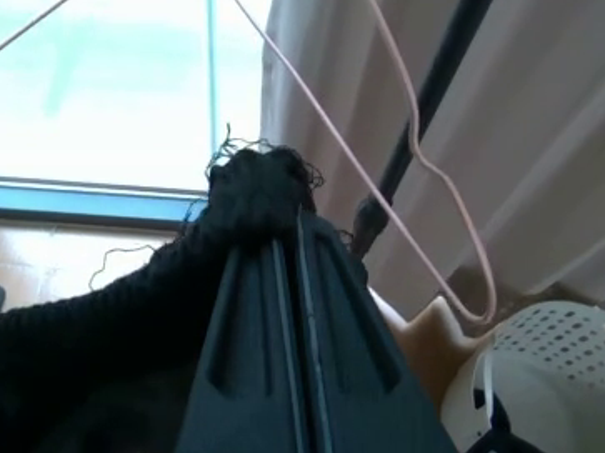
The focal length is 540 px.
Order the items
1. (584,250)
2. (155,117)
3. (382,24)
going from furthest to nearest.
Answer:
(155,117)
(584,250)
(382,24)

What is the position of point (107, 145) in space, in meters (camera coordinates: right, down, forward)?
(-0.505, -0.209, 1.341)

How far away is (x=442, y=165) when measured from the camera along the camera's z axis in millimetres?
837

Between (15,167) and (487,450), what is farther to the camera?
(15,167)

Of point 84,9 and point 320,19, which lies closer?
point 320,19

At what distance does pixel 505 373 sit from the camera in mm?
1325

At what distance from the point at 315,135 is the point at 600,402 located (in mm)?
948

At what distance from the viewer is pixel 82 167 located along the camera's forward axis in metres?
1.411

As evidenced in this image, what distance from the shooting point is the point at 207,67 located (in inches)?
43.85

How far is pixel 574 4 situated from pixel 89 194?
120.3 cm

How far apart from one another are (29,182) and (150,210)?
0.355m

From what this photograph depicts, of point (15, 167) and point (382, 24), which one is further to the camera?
point (15, 167)

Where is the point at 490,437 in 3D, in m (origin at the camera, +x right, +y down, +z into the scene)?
(0.322, 0.366, 0.948)

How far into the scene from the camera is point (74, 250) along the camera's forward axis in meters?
1.364

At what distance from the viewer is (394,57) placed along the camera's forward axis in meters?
0.650

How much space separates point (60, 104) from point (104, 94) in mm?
118

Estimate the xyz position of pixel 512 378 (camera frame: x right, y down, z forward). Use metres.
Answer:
(0.498, 0.367, 1.327)

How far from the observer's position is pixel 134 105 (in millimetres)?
1217

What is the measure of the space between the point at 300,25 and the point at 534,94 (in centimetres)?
29.9

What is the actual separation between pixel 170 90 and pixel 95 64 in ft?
0.547

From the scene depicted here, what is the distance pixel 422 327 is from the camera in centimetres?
140.8

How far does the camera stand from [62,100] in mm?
1195

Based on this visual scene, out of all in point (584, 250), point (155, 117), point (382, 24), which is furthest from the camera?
point (155, 117)
